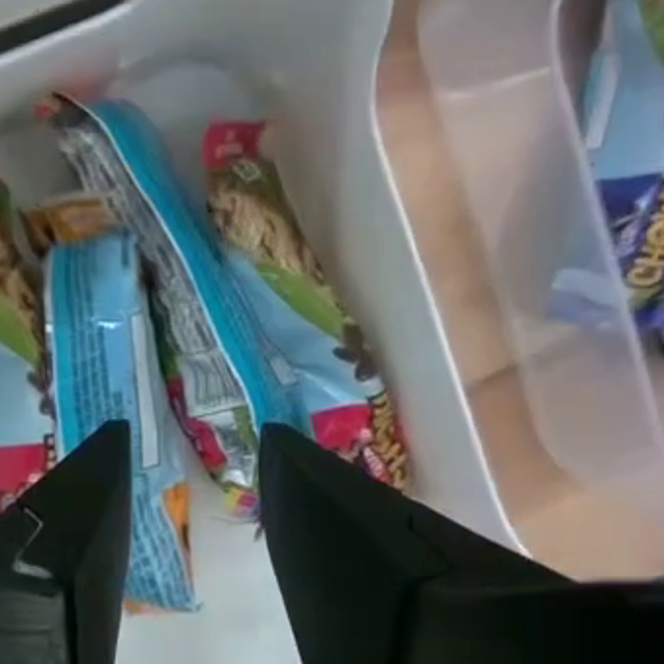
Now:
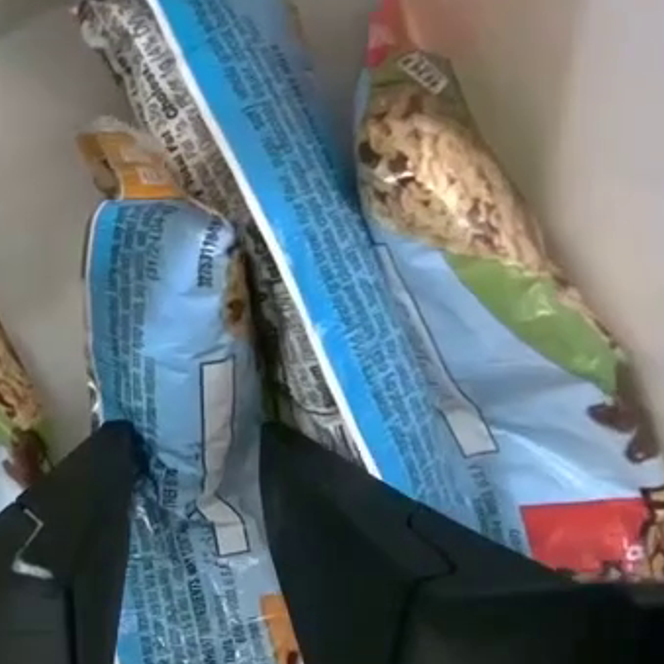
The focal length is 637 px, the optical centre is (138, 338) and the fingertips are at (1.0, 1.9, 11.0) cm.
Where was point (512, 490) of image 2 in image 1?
[306, 405]
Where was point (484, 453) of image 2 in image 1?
[291, 385]
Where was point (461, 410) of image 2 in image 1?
[276, 357]
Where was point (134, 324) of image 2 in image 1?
[86, 304]
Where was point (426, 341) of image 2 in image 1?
[248, 311]
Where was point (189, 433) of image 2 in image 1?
[126, 365]
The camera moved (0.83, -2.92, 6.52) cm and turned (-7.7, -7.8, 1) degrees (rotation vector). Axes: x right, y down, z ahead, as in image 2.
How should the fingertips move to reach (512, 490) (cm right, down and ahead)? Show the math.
In image 1: (306, 405)
Lens distortion: small
Without the rotation = (306, 405) rotated by (7.7, 7.8, -1) degrees = (402, 316)
Disparity in y = 316 − 490 = -174 px
Pixels from centre = 316 − 338 = -22 px
Depth = (focal length × move down − pixels from centre × move ahead) ÷ disparity = (637 × (-2.92) − (-22) × 6.52) ÷ (-174) = (-1860.04 − (-143.44)) ÷ (-174) = -1716.6 ÷ (-174) = 9.9 cm
Right of the camera = (x − centre x) × depth ÷ focal length = (512 − 138) × 9.9 ÷ 637 = 5.8 cm
Down from the camera = (y − centre y) × depth ÷ focal length = (490 − 338) × 9.9 ÷ 637 = 2.4 cm
From the fingertips = (right, down, depth) − fingertips = (5.8, 2.4, 9.9) − (1.0, 1.9, 11.0) = (4.8, 0.5, -1.1) cm
Is that point where the fingertips would close? maybe
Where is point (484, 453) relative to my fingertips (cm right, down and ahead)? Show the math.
In image 1: (291, 385)
Lens distortion: small
Without the rotation = (291, 385) rotated by (7.7, 7.8, -1) degrees = (386, 296)
Disparity in y = 296 − 453 = -157 px
Pixels from centre = 296 − 338 = -42 px
Depth = (focal length × move down − pixels from centre × move ahead) ÷ disparity = (637 × (-2.92) − (-42) × 6.52) ÷ (-157) = (-1860.04 − (-273.84)) ÷ (-157) = -1586.2 ÷ (-157) = 10.1 cm
Right of the camera = (x − centre x) × depth ÷ focal length = (484 − 138) × 10.1 ÷ 637 = 5.5 cm
Down from the camera = (y − centre y) × depth ÷ focal length = (453 − 338) × 10.1 ÷ 637 = 1.8 cm
From the fingertips = (right, down, depth) − fingertips = (5.5, 1.8, 10.1) − (1.0, 1.9, 11.0) = (4.5, -0.1, -0.9) cm
Is that point where the fingertips would close? maybe
